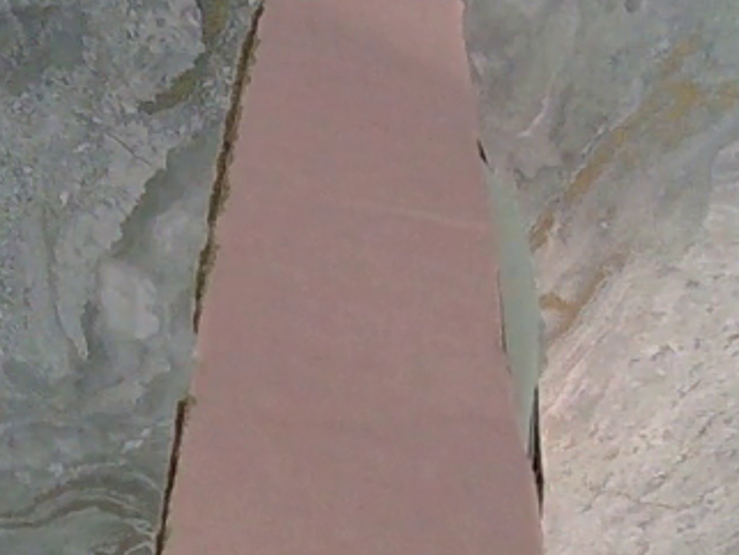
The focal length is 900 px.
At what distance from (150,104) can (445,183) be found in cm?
8.2

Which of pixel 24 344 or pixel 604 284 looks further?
pixel 24 344

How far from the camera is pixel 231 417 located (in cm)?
8.2

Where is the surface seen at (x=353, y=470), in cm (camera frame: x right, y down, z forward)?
(-0.2, 1.8, 8.2)

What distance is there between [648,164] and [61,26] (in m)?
0.110

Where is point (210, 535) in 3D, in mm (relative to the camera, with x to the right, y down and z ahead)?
(-13, 22, 75)

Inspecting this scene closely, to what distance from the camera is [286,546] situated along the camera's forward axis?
0.076 meters

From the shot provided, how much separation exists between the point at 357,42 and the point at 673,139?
6.1cm

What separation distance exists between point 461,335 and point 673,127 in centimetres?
7.8

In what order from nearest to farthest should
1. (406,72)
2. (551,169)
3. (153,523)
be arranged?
(406,72) < (551,169) < (153,523)

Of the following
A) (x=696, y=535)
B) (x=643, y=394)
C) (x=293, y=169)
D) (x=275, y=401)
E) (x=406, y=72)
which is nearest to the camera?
(x=275, y=401)

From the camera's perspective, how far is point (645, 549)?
0.762 feet

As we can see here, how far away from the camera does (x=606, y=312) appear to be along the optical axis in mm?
184

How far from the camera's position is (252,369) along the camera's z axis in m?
0.086

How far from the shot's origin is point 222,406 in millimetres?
83

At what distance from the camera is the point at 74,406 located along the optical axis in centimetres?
24.3

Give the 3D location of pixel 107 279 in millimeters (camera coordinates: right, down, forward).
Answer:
(-61, 1, 208)

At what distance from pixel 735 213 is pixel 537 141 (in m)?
0.038

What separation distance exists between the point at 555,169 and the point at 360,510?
3.94 inches

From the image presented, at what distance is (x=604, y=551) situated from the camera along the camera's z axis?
0.237m

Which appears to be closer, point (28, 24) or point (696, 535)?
point (28, 24)

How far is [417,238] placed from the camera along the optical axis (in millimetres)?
105

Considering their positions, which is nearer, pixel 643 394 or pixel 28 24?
pixel 28 24
